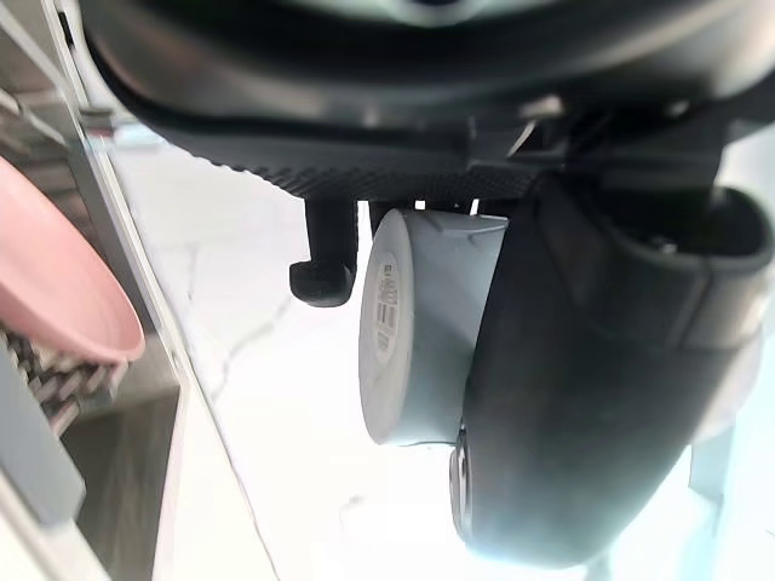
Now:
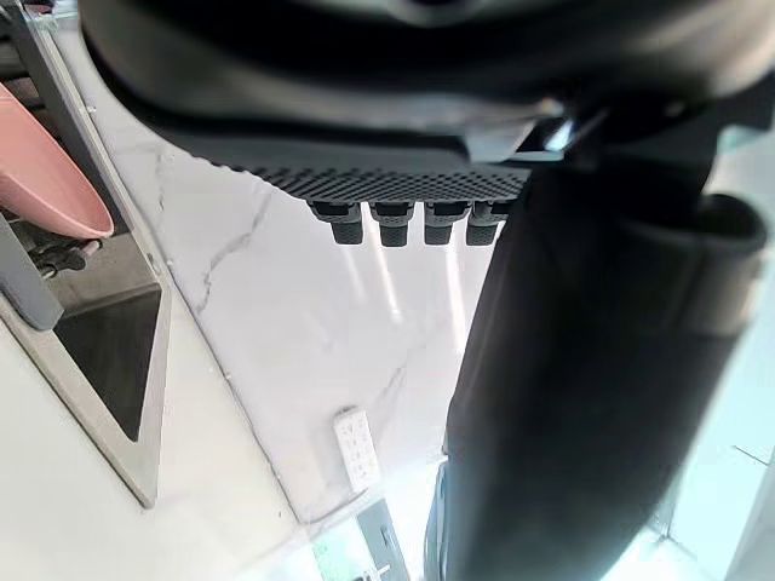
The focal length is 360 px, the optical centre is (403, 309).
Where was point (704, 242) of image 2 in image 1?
on the gripper
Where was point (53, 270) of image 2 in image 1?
[79, 393]
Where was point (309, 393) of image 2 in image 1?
[319, 487]
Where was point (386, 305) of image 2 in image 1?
hidden
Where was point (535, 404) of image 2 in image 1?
on the gripper
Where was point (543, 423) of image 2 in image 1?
on the gripper
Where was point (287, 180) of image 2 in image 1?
on the gripper
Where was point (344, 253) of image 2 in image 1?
hidden
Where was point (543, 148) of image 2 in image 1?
on the gripper
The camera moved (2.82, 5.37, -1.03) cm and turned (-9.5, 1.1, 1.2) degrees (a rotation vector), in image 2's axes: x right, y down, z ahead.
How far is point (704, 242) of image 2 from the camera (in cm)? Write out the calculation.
Match in image 1: it moves with the camera, so can't triangulate
Depth by eye: about 4.6 cm
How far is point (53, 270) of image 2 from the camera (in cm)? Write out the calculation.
Match in image 1: (79, 393)
Lens distortion: small
Corrected for the turn = (79, 393) rotated by (9.5, -1.1, -1.2) degrees = (76, 339)
Disparity in y = 339 - 270 = 69 px
Pixels from centre = 339 - 309 = 30 px
Depth = (focal length * move down - pixels from centre * move ahead) / disparity = (360 * 5.37 - 30 * (-1.03)) / 69 = (1933.2 - (-30.9)) / 69 = 1964.1 / 69 = 28.5 cm
